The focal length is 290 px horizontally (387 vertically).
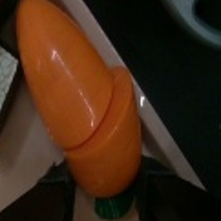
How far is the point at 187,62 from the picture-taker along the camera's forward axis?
15.0cm

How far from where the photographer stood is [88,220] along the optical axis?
0.511 feet

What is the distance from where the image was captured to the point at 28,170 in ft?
0.481

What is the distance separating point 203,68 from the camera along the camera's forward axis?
5.97 inches

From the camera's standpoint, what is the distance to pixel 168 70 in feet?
0.491

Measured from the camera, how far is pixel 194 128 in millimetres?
155

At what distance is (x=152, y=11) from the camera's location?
0.145 m

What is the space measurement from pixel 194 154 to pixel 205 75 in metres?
0.031

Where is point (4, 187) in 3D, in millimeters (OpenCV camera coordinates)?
(-57, 31, 147)

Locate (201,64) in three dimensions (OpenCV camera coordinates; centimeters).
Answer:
(4.6, -1.7, 15.1)

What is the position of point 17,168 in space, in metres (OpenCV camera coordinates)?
(-0.049, 0.023, 0.146)

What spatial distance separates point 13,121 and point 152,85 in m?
0.072

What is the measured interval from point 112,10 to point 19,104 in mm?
58

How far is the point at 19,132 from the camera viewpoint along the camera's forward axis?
0.469 ft

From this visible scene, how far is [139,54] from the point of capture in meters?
0.147
